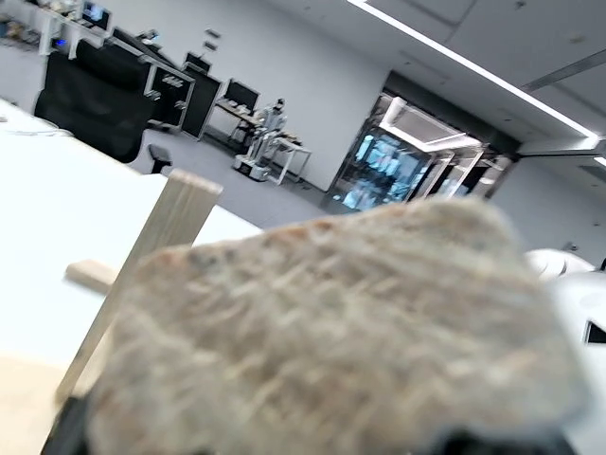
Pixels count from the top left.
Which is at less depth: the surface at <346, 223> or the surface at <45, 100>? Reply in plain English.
Of the surface at <45, 100> and the surface at <346, 223>, the one nearer the lens is the surface at <346, 223>.
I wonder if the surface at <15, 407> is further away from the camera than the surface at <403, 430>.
yes
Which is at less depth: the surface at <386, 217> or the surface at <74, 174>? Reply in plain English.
When the surface at <386, 217> and the surface at <74, 174> are compared by distance to the camera, the closer is the surface at <386, 217>.
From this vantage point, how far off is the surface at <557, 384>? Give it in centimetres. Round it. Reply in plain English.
Looking through the camera, the surface at <557, 384> is about 5 centimetres away.
